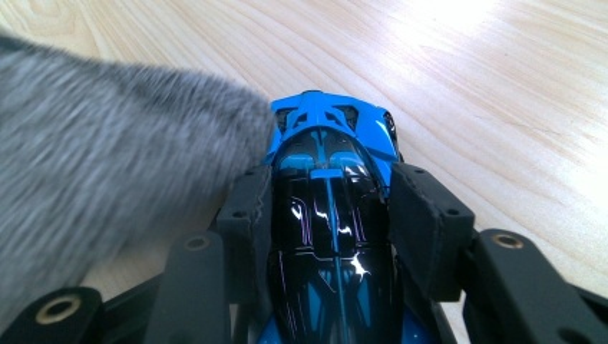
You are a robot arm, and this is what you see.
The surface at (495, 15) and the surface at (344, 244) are 22cm apart.
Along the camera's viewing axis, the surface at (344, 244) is 9cm out.
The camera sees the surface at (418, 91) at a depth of 18cm.
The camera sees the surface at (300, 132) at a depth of 12cm.
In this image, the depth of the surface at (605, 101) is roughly 17cm.
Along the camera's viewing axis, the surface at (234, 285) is 7cm out.
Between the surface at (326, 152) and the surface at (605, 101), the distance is 17cm.
